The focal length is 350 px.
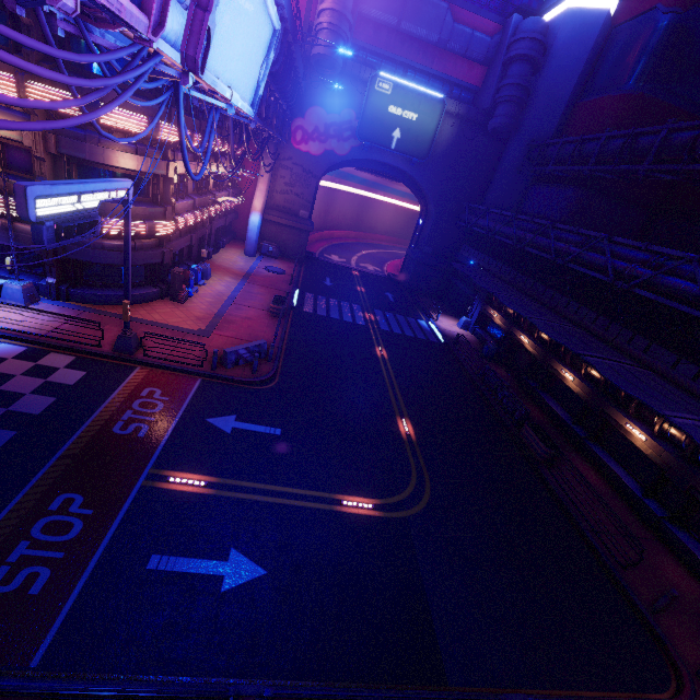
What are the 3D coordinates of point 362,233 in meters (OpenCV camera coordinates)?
(2.44, -22.59, 67.88)

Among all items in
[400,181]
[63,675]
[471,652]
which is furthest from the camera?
[400,181]

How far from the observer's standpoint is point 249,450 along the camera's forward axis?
510 inches

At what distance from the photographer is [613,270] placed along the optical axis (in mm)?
17781

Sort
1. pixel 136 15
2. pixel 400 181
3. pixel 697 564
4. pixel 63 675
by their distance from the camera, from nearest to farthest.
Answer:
pixel 136 15 → pixel 63 675 → pixel 697 564 → pixel 400 181

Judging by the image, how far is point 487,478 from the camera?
50.1ft

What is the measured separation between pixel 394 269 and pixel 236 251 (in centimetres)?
2314

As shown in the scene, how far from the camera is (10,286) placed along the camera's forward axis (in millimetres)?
16297

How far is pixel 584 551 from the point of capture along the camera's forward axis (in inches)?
515

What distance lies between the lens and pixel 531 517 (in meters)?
13.9

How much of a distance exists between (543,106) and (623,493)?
34211 millimetres

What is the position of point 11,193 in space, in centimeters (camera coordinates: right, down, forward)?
(-1530, -709, 1582)

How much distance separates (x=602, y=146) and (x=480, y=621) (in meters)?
30.6

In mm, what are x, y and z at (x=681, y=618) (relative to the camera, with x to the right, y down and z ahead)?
(10840, 8769, 11430)

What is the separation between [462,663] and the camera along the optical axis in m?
8.71

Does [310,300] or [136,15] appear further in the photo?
[310,300]

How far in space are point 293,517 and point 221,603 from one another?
299 centimetres

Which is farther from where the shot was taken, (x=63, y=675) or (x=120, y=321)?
(x=120, y=321)

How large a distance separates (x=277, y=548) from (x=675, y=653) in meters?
12.1

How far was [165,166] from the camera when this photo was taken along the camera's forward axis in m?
18.2

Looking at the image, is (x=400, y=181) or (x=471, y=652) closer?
(x=471, y=652)

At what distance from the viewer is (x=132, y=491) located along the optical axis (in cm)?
1028

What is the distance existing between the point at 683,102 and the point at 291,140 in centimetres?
3220
